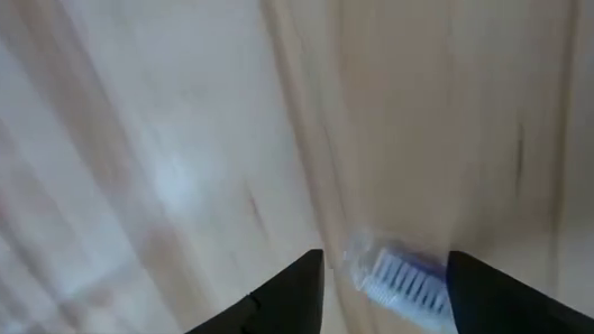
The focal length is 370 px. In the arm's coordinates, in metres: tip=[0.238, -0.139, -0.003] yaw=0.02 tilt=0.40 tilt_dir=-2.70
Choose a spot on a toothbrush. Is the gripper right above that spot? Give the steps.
Toothbrush: pixel (407, 288)
Where the gripper would land: (395, 246)
Offset right in the picture ≈ 0.005 m
Offset up in the picture ≈ -0.016 m
Picture right, in the arm's axes = (cos(yaw), sin(yaw)) = (cos(0.02), sin(0.02)) = (1.000, 0.020)
Picture up, in the arm's axes = (-sin(yaw), cos(yaw)) = (-0.020, 1.000)
Move = offset right × picture right + offset up × picture up = 0.005 × (1.000, 0.020) + (-0.016) × (-0.020, 1.000) = (0.005, -0.016) m
New position = tip + move = (0.238, -0.139) + (0.005, -0.016) = (0.243, -0.155) m
Length of the move = √(0.005² + (-0.016)²) = 0.017 m
Lined up (within 0.02 m)? 0.017 < 0.02, so yes
